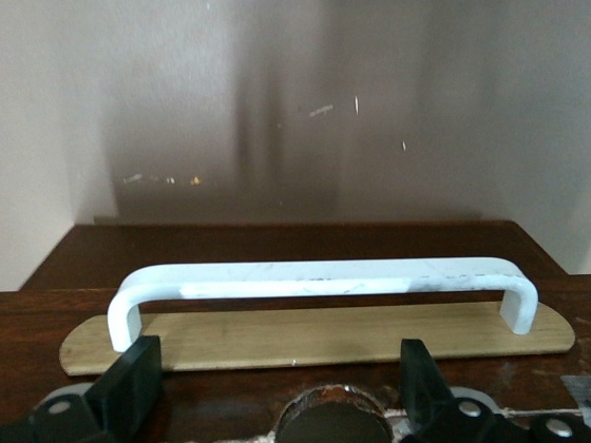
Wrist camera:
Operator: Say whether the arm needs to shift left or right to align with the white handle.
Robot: left
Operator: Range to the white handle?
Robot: ~149 millimeters
